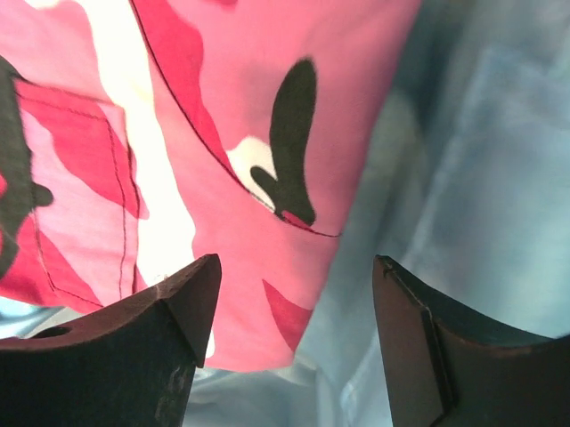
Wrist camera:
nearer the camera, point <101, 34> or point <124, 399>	Point <124, 399>
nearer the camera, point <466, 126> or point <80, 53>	Point <466, 126>
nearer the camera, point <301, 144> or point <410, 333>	Point <410, 333>
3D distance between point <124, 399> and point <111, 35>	13.6 centimetres
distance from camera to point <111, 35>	15.4 centimetres
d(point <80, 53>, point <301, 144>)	9.5 centimetres
